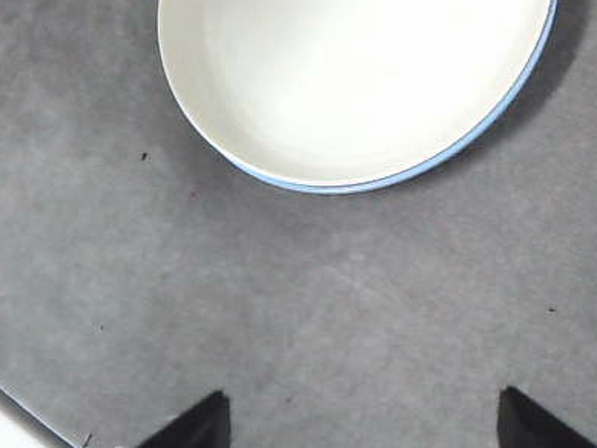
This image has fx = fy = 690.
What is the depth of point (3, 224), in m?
0.42
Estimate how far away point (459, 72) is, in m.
0.34
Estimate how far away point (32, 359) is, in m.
0.39
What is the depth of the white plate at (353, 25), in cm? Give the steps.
Actual size ~ 20.0 cm
Edges: (158, 36), (545, 36)
Size in the image = 545 - 158 = 387 px
Distance = focal length * actual size / size in the image = 690 * 20.0 / 387 = 35.7 cm
